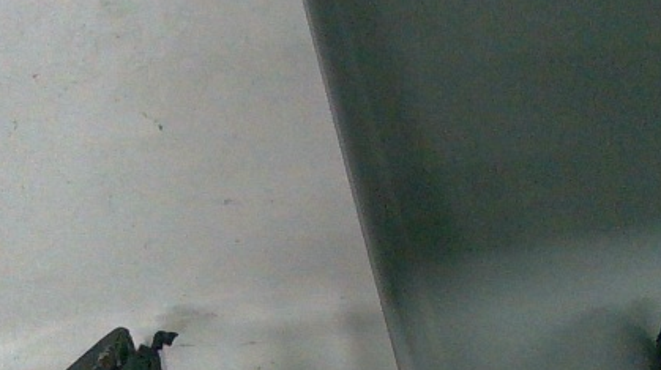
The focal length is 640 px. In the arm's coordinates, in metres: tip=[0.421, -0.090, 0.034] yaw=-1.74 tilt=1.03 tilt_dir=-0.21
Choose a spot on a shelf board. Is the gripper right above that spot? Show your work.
Shelf board: pixel (59, 125)
Spot straight below the gripper: (385, 359)
Error right in the picture: about -0.063 m
Error up in the picture: about 0.049 m
Picture right, in the arm's axes = (cos(yaw), sin(yaw)) = (cos(-1.74), sin(-1.74)) = (-0.168, -0.986)
Picture up, in the arm's axes = (-sin(yaw), cos(yaw)) = (0.986, -0.168)
Move = error right * picture right + error up * picture up = -0.063 * (-0.168, -0.986) + 0.049 * (0.986, -0.168) = (0.059, 0.054) m
Target = tip + move = (0.421, -0.090) + (0.059, 0.054) = (0.480, -0.036) m
Distance to move = sqrt(0.059^2 + 0.054^2) = 0.080 m
Lined up (within 0.02 m)? 0.080 >= 0.02, so no
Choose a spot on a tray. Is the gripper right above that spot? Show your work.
Tray: pixel (578, 125)
Spot straight below the gripper: (385, 359)
Error right in the picture: about 0.042 m
Error up in the picture: about 0.046 m
Picture right, in the arm's axes = (cos(yaw), sin(yaw)) = (cos(-1.74), sin(-1.74)) = (-0.168, -0.986)
Picture up, in the arm's axes = (-sin(yaw), cos(yaw)) = (0.986, -0.168)
Move = error right * picture right + error up * picture up = 0.042 * (-0.168, -0.986) + 0.046 * (0.986, -0.168) = (0.038, -0.049) m
Target = tip + move = (0.421, -0.090) + (0.038, -0.049) = (0.459, -0.139) m
Distance to move = sqrt(0.038^2 + (-0.049)^2) = 0.062 m
Lined up (within 0.02 m)? 0.062 >= 0.02, so no
